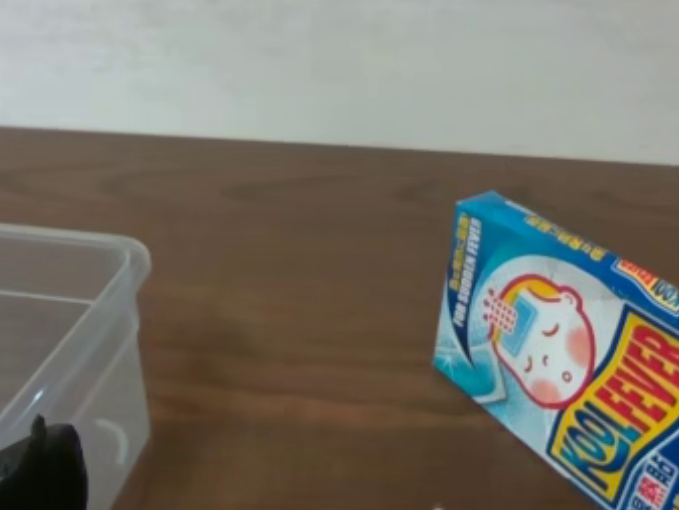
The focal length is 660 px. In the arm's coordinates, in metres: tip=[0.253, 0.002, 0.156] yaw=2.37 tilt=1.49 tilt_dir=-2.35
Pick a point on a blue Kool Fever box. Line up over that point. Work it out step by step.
Blue Kool Fever box: at (635, 367)
Spot straight below the gripper: below the image
Error right in the image: about 0.091 m
Error up in the image: about 0.136 m
Image right, in the arm's axes = (cos(yaw), sin(yaw)) = (cos(2.37), sin(2.37)) = (-0.717, 0.697)
Image up, in the arm's axes = (-sin(yaw), cos(yaw)) = (-0.697, -0.717)
Move = error right * image right + error up * image up = 0.091 * (-0.717, 0.697) + 0.136 * (-0.697, -0.717) = (-0.160, -0.034) m
New position = tip + move = (0.253, 0.002) + (-0.160, -0.034) = (0.093, -0.032) m
Distance to move = sqrt((-0.160)^2 + (-0.034)^2) = 0.164 m
Lined up before moving (within 0.02 m)? 0.164 >= 0.02, so no
